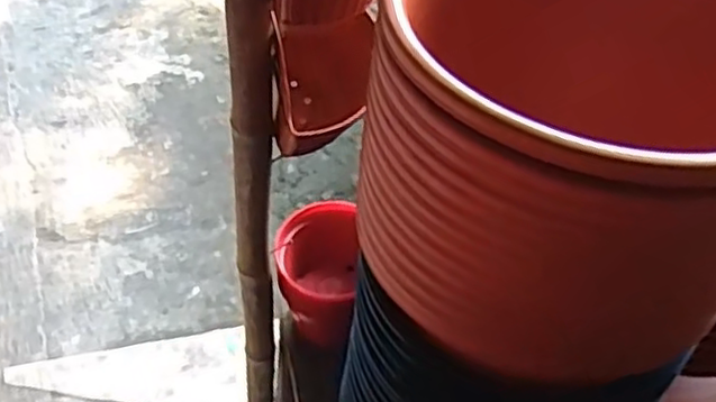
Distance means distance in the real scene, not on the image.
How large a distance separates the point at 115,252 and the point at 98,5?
1001 mm

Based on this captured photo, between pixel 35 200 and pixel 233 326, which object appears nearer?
pixel 233 326

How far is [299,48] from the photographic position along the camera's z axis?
33.60 inches

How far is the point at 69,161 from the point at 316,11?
4.934 ft

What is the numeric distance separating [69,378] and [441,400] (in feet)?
3.870

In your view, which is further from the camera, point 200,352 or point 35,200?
point 35,200

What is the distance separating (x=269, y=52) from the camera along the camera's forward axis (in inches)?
31.41

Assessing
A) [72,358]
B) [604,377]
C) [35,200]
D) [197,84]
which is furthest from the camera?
[197,84]

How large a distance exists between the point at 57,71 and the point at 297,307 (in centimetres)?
149.7

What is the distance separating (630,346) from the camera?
55.6 centimetres

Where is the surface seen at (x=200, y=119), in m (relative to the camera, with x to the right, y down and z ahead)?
(-0.445, -0.231, 2.162)

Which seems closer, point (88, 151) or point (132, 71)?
point (88, 151)

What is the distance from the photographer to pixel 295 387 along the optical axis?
4.199ft

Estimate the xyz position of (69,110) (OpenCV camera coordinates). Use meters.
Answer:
(-0.810, -0.254, 2.135)

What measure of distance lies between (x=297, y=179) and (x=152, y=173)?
1.243 ft

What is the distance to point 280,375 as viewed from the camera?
1.275 m

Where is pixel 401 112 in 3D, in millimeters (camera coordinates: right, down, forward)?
(28, -57, 499)

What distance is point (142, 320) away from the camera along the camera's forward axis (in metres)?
1.724

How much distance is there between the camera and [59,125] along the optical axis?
206.3cm

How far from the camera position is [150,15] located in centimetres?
246.1

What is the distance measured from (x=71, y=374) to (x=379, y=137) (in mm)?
1309

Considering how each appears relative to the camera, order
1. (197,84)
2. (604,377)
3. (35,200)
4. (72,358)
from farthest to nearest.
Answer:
(197,84) > (35,200) > (72,358) > (604,377)

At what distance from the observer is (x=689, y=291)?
52.1cm
